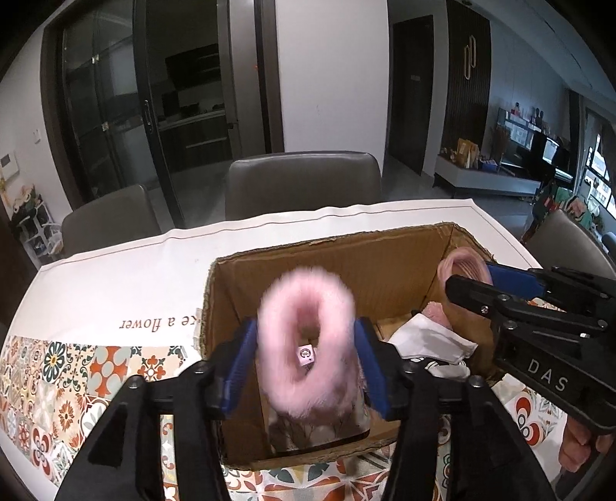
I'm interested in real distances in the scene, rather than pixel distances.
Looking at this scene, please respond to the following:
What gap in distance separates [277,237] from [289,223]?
0.052 meters

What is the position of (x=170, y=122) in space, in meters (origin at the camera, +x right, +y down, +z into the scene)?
(-1.813, -1.876, 2.397)

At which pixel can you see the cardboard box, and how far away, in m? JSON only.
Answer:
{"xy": [327, 251], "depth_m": 0.189}

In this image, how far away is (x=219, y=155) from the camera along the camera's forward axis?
2760 millimetres

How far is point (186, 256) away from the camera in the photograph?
0.413 metres

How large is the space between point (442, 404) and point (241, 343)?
3.31 inches

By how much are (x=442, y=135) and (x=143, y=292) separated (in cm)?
264.5

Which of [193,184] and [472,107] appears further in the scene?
[193,184]

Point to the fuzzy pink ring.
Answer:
(306, 349)

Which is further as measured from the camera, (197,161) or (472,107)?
(197,161)

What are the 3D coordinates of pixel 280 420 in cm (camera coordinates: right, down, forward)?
(-2.5, 15.9, 20.0)

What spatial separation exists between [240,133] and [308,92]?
0.497 meters

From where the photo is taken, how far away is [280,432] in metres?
0.191

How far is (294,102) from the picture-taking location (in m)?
0.989

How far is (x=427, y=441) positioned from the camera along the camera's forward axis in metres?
0.042

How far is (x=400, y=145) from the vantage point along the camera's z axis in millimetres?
2775

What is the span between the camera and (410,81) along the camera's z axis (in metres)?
2.064

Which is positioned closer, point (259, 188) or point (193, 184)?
point (259, 188)

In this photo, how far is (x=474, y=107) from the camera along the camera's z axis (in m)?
1.616
